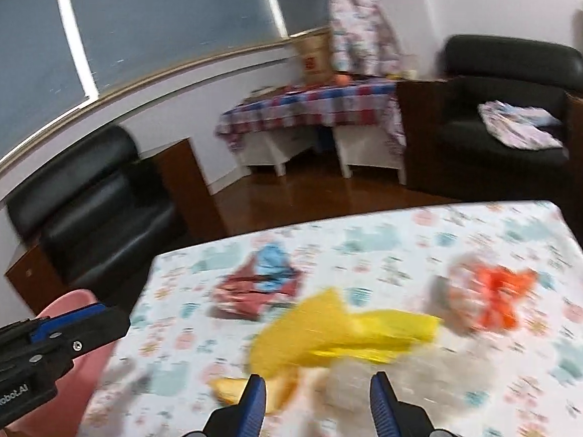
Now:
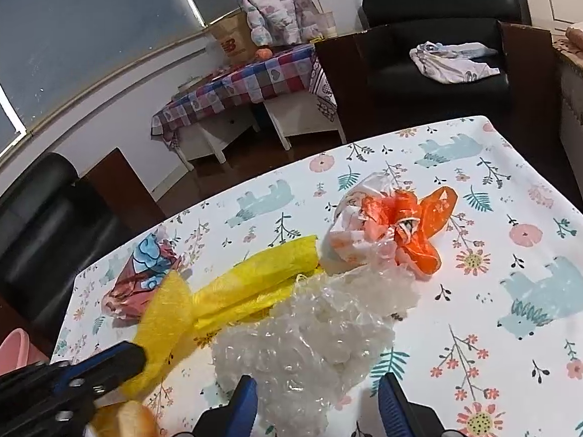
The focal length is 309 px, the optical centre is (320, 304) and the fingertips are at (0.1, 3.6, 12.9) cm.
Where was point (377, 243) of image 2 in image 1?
[485, 303]
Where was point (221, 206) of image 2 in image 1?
[330, 232]
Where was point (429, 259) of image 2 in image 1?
[512, 319]
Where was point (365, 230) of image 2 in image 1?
[477, 291]
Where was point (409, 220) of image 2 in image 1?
[505, 289]
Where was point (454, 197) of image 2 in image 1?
[533, 277]
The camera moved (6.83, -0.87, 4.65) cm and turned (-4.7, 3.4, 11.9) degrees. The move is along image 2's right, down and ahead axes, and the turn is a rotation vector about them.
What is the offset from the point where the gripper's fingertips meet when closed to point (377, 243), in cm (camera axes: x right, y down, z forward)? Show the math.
Match in image 1: (485, 303)
Lens distortion: too large to triangulate
Depth by eye ≈ 14.9 cm
Right of the camera = (x - centre x) * depth / focal length = (377 - 320) * 14.9 / 309 = 2.7 cm
Down from the camera = (y - centre y) * depth / focal length = (243 - 304) * 14.9 / 309 = -2.9 cm
From the fingertips = (right, down, depth) - fingertips = (2.7, -2.9, 14.9) - (0.1, 3.6, 12.9) = (2.6, -6.5, 2.0) cm
Would closing now pinch that exact spot? no
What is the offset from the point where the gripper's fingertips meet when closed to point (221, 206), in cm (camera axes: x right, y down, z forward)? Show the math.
Match in image 1: (330, 232)
Lens distortion: too large to triangulate
Depth by eye ≈ 27.7 cm
Right of the camera ≈ -9.5 cm
Down from the camera ≈ -9.5 cm
From the fingertips = (right, down, depth) - fingertips = (-9.5, -9.5, 27.7) - (0.1, 3.6, 12.9) = (-9.6, -13.1, 14.8) cm
Would closing now pinch that exact spot? no
